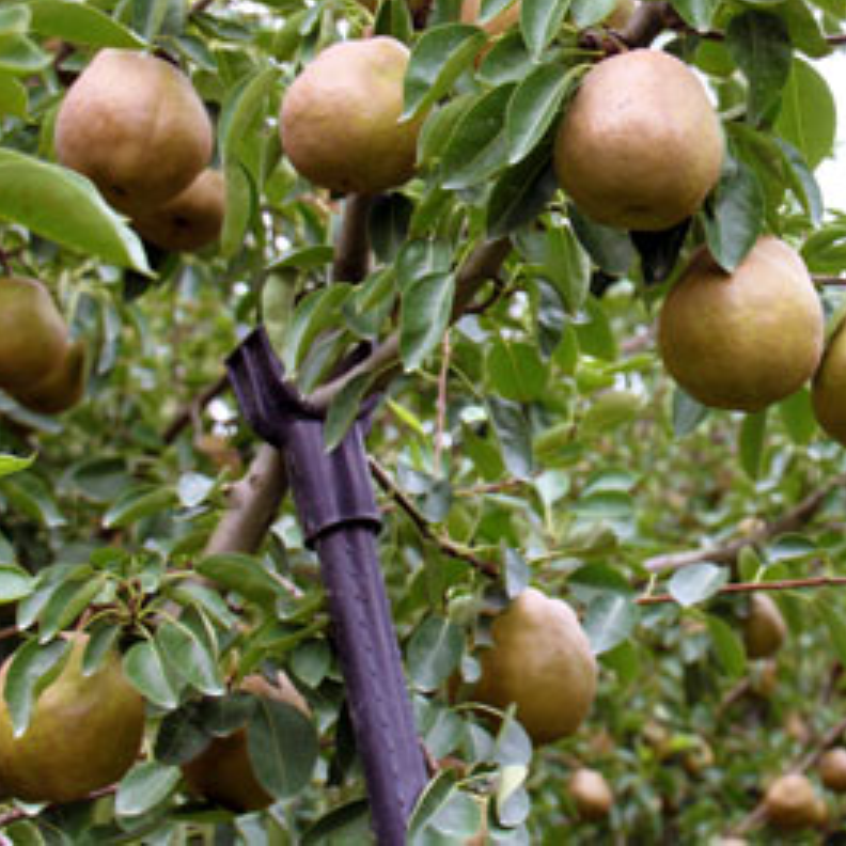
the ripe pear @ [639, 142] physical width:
72 millimetres
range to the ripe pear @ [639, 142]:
1030 millimetres
